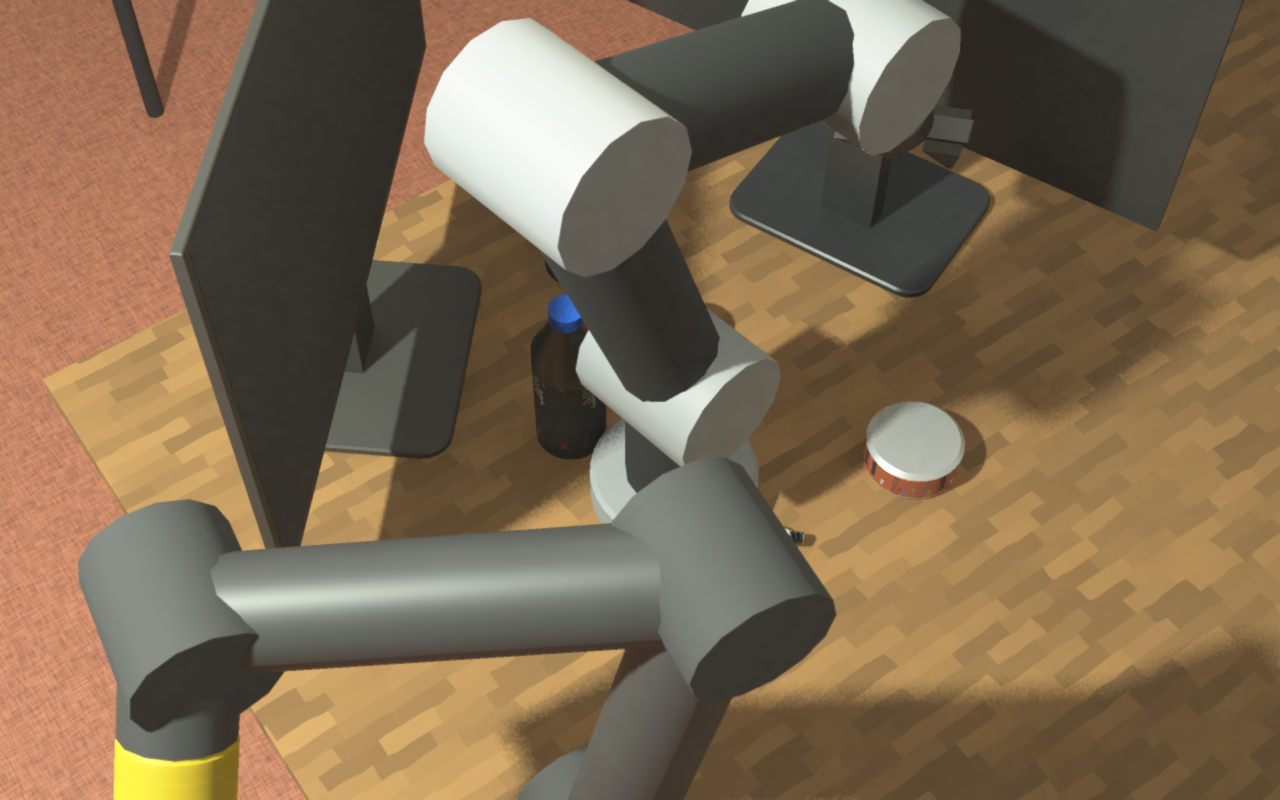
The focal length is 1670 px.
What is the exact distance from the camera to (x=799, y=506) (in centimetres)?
143.8

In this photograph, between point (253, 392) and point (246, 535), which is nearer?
point (253, 392)

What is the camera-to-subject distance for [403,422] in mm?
1477

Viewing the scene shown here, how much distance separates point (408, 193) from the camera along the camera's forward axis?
2623 millimetres

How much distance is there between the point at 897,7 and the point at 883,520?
469mm

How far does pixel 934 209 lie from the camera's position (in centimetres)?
163.5

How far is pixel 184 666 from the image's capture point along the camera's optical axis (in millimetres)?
865

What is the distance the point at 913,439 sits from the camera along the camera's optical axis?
143.8cm

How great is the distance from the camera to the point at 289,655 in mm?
882

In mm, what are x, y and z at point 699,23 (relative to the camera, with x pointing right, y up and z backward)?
(57, 360, -1596)

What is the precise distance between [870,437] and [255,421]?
0.551m

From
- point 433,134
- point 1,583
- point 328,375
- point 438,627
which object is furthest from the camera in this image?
point 1,583

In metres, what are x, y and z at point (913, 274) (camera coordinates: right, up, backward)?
(0.259, 0.119, -1.584)

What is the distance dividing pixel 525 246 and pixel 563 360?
281mm

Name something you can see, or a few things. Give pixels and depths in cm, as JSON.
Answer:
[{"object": "can", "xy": [913, 449], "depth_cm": 143.2}]

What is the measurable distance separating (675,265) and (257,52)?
30.5 cm

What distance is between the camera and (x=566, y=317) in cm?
134.4

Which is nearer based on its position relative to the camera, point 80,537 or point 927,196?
point 927,196
